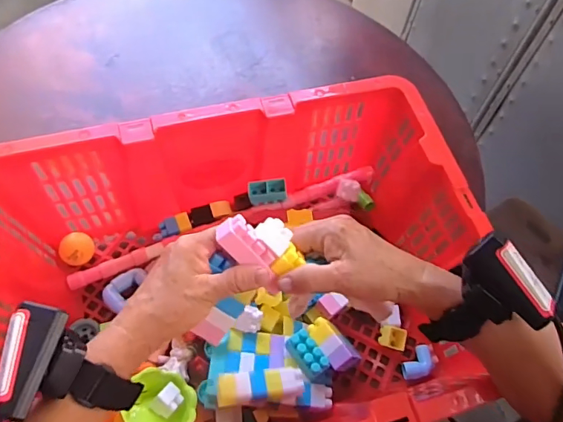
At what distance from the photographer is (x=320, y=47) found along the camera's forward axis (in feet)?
2.642

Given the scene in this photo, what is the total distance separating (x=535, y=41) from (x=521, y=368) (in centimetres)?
71.6

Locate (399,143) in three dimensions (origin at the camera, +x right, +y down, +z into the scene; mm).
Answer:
(140, -81, 564)

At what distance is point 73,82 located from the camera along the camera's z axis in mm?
718

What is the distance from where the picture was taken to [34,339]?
0.989 ft

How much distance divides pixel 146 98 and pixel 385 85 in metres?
0.368

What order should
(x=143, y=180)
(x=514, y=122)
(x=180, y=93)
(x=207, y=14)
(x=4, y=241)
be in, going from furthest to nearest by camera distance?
(x=514, y=122) > (x=207, y=14) > (x=180, y=93) > (x=143, y=180) > (x=4, y=241)

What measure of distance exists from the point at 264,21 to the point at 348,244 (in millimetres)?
590

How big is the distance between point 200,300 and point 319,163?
1.018ft

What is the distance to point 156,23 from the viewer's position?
0.787m

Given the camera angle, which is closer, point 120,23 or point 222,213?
point 222,213

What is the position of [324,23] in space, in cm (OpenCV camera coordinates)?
(7.7, -33.2, 83.7)

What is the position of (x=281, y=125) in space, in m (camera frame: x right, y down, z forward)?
(0.000, -0.095, 0.527)

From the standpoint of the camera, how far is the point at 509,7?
910 mm

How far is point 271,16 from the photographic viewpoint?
0.840 metres

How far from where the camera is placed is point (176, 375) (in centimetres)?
48.6

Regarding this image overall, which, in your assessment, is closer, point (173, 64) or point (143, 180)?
point (143, 180)

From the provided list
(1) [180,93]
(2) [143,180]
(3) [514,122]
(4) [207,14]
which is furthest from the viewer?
(3) [514,122]

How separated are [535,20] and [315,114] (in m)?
0.578

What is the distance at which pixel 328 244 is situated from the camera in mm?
377

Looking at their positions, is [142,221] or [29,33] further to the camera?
[29,33]

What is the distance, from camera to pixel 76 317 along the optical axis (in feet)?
1.772

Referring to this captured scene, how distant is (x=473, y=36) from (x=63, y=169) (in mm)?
897
